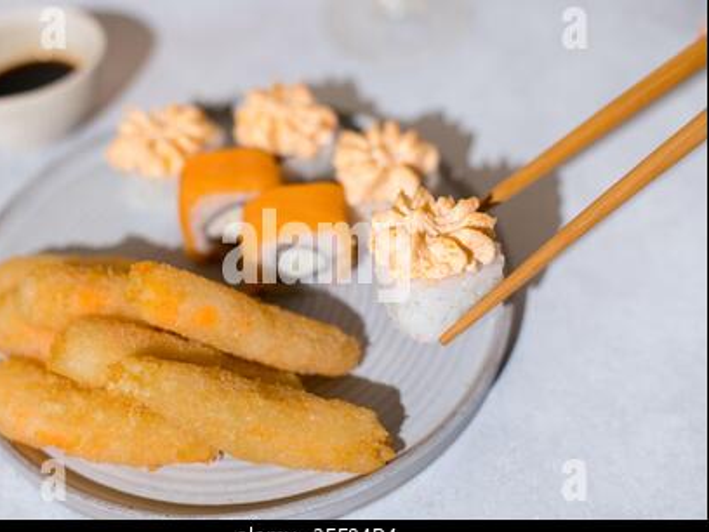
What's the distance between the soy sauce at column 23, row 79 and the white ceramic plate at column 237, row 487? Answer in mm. 249 mm
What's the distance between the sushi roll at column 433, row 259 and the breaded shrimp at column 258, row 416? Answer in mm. 85 mm
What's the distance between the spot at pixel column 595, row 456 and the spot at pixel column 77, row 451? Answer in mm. 200 mm
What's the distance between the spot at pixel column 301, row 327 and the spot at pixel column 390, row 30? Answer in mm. 247 mm
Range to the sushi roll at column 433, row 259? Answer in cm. 47.9 cm
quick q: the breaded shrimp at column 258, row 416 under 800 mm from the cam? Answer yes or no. yes
